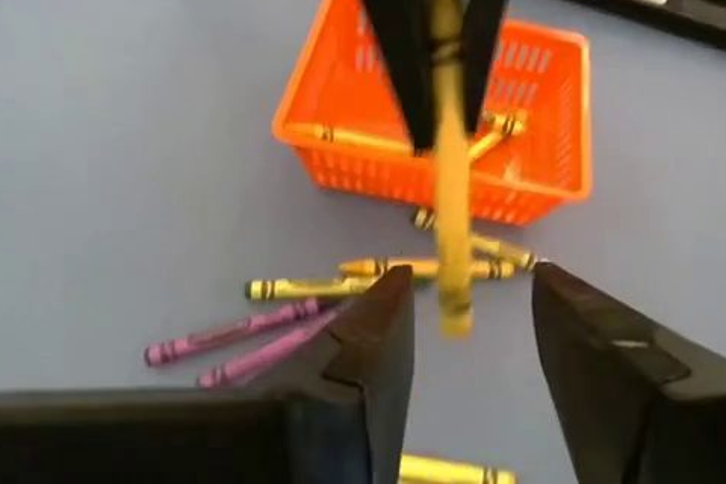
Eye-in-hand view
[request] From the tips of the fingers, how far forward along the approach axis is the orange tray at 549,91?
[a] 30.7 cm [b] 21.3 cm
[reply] b
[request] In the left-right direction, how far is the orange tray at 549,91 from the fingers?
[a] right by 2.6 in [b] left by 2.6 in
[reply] a
